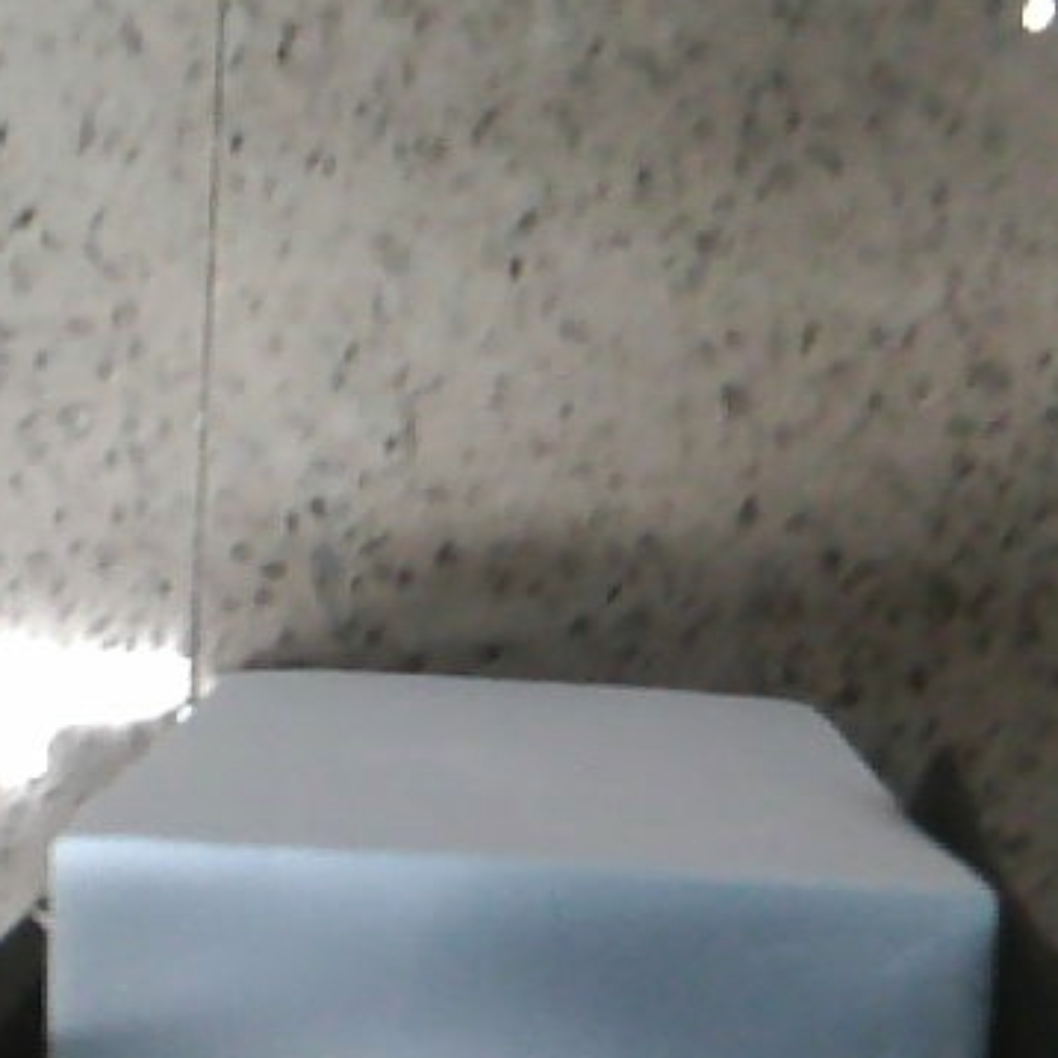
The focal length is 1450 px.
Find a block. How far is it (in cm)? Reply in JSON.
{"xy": [511, 903], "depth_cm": 8.7}
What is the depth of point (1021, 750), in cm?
14.9
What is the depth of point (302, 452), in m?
0.146
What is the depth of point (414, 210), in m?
0.143
